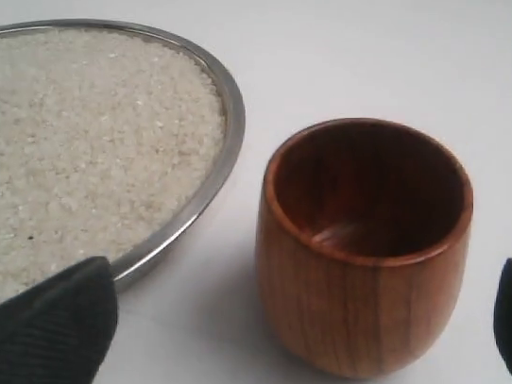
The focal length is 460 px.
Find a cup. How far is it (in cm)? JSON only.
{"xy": [361, 260], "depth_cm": 12.6}
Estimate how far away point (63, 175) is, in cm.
21.6
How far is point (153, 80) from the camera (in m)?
0.270
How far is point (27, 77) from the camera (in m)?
0.272
